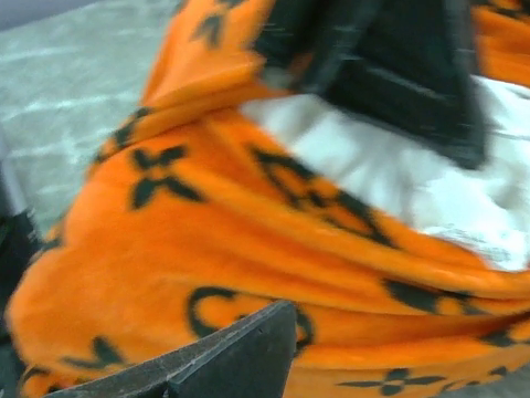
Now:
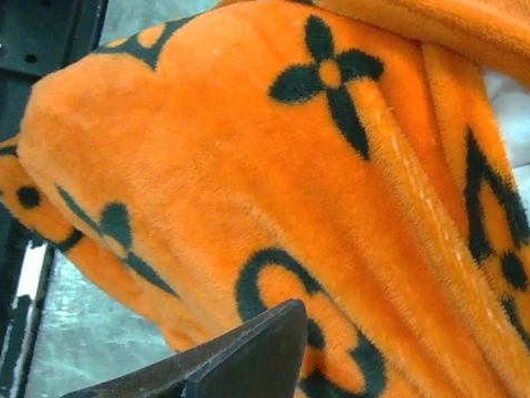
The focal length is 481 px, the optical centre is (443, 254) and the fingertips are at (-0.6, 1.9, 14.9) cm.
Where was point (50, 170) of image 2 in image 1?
[44, 349]
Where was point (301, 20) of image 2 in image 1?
[129, 156]
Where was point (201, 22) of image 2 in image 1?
[78, 201]
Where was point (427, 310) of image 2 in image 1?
[294, 256]
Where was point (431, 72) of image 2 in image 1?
[212, 130]
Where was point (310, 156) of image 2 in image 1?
[174, 223]
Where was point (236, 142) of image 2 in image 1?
[131, 247]
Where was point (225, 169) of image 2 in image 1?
[136, 267]
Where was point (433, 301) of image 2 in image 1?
[295, 249]
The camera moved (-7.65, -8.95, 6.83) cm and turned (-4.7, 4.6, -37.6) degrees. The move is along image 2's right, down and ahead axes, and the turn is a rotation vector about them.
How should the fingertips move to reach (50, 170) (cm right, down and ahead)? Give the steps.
Same point in image 1: (44, 349)
Lens distortion: small
With the camera's turn undone = (44, 349) rotated by (4.7, -4.6, 37.6) degrees = (12, 20)
Shift in y = 20 - 170 = -150 px
Pixels from centre = 20 - 254 = -234 px
Depth = (focal length × move down - pixels from centre × move ahead) / shift = (481 × (-8.95) - (-234) × 6.83) / (-150) = (-4304.95 - (-1598.22)) / (-150) = -2706.73 / (-150) = 18.0 cm
Right of the camera ≈ -15.0 cm
Down from the camera ≈ -3.2 cm
From the fingertips = (right, down, depth) - fingertips = (-15.0, -3.2, 18.0) - (-0.6, 1.9, 14.9) = (-14.4, -5.1, 3.1) cm
Would the fingertips close on that exact spot? no
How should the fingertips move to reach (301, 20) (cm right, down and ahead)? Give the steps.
Same point in image 1: (129, 156)
Lens distortion: small
With the camera's turn undone = (129, 156) rotated by (4.7, -4.6, 37.6) degrees = (213, -91)
Shift in y = -91 - 20 = -111 px
Pixels from centre = -91 - 254 = -345 px
Depth = (focal length × move down - pixels from centre × move ahead) / shift = (481 × (-8.95) - (-345) × 6.83) / (-111) = (-4304.95 - (-2356.35)) / (-111) = -1948.6 / (-111) = 17.6 cm
Right of the camera = (x - centre x) × depth / focal length = (301 - 443) × 17.6 / 481 = -5.2 cm
Down from the camera = (y - centre y) × depth / focal length = (20 - 254) × 17.6 / 481 = -8.6 cm
From the fingertips = (right, down, depth) - fingertips = (-5.2, -8.6, 17.6) - (-0.6, 1.9, 14.9) = (-4.6, -10.5, 2.7) cm
Would the fingertips close on that exact spot? no
